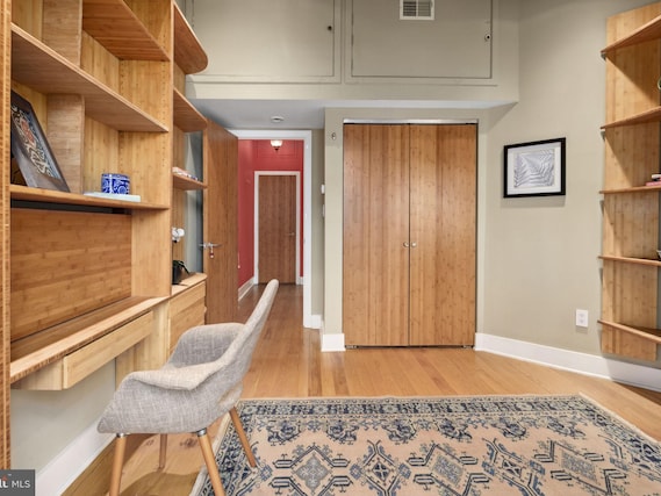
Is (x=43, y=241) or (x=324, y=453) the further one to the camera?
(x=324, y=453)

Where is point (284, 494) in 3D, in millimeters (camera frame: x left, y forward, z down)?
(192, 1539, 1017)

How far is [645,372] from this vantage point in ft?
8.54

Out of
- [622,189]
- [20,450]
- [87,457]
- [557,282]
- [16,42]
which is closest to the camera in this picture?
[16,42]

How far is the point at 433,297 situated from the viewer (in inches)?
135

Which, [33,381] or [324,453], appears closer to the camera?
[33,381]

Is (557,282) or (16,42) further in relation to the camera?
(557,282)

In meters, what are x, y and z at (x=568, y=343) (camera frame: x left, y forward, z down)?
(-1.85, 2.93, 0.74)

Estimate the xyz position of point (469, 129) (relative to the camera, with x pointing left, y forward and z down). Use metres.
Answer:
(-1.25, 3.37, -1.07)

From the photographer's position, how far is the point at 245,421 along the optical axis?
6.90ft

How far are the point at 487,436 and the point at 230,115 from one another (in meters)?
3.19

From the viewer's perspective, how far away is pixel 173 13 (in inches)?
79.2

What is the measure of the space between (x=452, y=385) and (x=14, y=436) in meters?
2.39

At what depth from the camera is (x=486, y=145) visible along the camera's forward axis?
3356mm

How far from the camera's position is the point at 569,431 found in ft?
6.61

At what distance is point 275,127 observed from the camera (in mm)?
3883

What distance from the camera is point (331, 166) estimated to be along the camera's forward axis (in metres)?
3.33

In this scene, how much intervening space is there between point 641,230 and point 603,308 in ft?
1.97

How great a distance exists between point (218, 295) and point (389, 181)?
5.99 ft

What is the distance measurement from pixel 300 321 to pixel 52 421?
2959 millimetres

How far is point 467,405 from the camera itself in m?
2.29

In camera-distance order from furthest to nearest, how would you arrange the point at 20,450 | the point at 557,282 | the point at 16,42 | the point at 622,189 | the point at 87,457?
the point at 557,282, the point at 622,189, the point at 87,457, the point at 20,450, the point at 16,42

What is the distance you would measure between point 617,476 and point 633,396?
1089 millimetres
